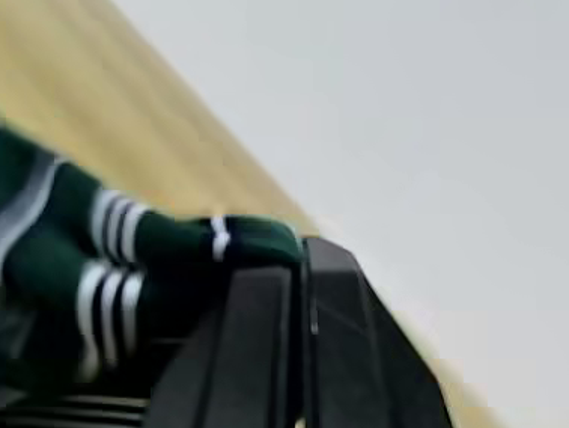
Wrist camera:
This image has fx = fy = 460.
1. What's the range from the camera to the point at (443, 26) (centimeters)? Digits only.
57.6
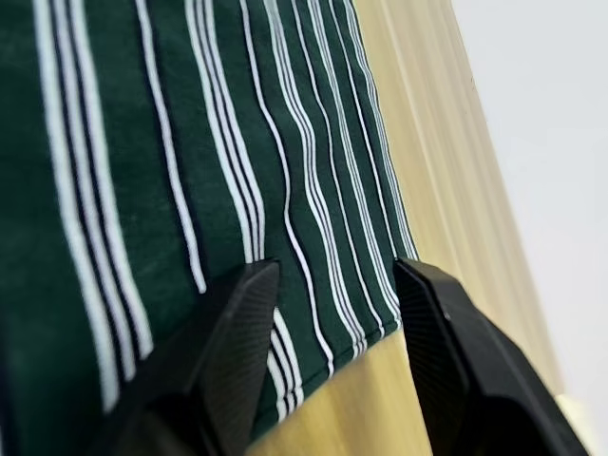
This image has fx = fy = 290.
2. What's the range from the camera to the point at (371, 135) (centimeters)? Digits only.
19.4
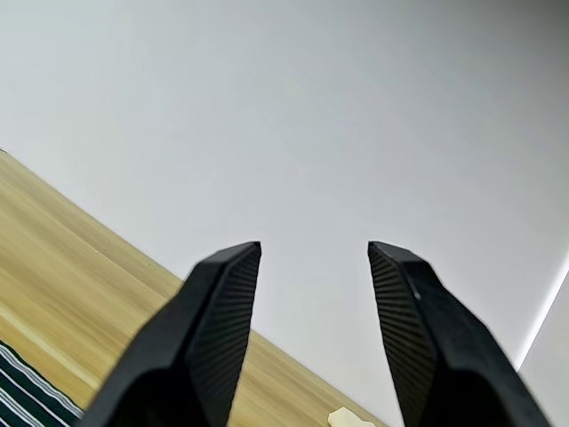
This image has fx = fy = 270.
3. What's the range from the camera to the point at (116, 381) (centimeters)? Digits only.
4.9
